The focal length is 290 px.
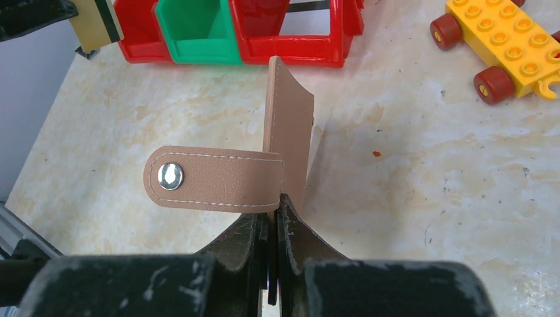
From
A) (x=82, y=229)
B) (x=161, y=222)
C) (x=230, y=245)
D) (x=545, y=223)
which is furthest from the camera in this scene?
(x=82, y=229)

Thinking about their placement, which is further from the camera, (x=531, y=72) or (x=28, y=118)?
(x=28, y=118)

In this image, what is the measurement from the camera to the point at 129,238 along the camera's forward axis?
14.60 inches

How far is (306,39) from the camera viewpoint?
10.46 inches

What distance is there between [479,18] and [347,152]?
0.14m

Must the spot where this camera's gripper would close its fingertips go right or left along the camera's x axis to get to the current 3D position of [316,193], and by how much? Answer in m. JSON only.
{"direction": "right", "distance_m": 0.038}

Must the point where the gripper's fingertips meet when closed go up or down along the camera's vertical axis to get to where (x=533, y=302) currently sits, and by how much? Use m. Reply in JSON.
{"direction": "down", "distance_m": 0.069}

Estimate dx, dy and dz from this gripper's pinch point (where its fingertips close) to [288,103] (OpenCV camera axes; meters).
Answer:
(0.008, -0.050, 0.001)

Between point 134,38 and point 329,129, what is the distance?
35.7 cm

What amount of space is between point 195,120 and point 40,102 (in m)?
0.49

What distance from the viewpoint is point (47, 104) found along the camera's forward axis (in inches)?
24.84

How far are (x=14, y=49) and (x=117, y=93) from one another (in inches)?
11.45

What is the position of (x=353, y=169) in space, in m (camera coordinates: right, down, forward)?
(0.066, 0.008, 0.258)

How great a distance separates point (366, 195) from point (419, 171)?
47 mm

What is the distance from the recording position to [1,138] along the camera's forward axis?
587 millimetres

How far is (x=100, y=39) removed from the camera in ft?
1.08

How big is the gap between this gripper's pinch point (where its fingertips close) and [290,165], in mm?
29

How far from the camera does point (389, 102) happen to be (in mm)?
261

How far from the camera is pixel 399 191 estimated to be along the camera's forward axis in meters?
0.23

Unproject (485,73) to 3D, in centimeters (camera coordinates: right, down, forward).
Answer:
(15.1, -6.4, 20.7)

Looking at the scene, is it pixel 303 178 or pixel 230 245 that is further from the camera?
pixel 303 178

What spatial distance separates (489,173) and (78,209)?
0.53 m

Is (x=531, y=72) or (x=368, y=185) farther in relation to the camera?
(x=368, y=185)

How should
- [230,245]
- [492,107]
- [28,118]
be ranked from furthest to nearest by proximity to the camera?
[28,118], [492,107], [230,245]

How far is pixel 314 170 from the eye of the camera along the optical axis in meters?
0.28

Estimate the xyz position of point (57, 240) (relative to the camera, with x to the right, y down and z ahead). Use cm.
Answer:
(-35.6, 12.7, 45.0)

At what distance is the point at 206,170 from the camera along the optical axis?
3.81 inches
